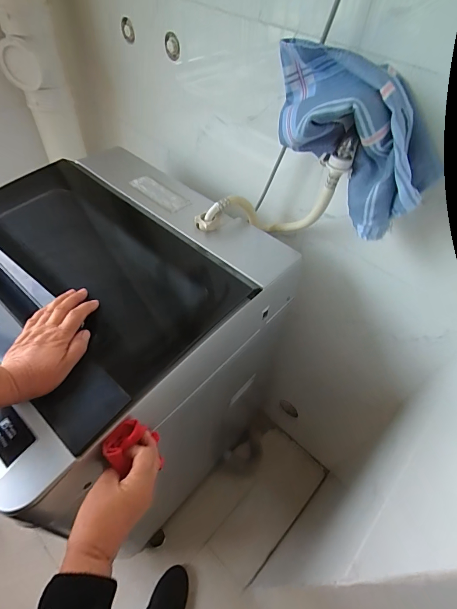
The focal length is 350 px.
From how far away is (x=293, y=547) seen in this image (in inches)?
42.87

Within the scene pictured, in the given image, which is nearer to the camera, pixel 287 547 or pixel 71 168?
pixel 71 168

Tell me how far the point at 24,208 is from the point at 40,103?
362 millimetres

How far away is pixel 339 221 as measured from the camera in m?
0.650

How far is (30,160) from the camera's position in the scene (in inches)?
41.74

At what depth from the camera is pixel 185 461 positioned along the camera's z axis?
1029mm

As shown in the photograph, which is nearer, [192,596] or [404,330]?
[404,330]

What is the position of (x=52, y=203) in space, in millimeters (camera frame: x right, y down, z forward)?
(-369, -212, 732)

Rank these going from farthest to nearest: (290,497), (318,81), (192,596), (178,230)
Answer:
(290,497), (192,596), (178,230), (318,81)

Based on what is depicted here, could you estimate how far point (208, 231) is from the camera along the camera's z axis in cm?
65.9

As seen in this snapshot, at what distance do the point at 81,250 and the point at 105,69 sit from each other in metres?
0.599

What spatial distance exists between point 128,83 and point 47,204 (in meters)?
0.516

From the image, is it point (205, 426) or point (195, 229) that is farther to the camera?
point (205, 426)

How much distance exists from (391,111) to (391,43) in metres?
0.127

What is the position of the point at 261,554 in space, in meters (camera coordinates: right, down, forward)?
(0.105, 0.785, 1.095)

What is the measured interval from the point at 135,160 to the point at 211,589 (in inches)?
47.09

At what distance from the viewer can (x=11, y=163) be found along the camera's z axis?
1060 millimetres

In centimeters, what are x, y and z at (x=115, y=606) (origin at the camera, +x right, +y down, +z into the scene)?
(-28.8, 77.2, 89.1)

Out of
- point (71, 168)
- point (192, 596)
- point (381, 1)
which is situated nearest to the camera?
point (381, 1)

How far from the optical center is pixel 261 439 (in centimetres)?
131.8

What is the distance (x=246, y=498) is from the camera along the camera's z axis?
3.952ft

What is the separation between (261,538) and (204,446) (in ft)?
1.221

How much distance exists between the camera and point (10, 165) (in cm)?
106.4
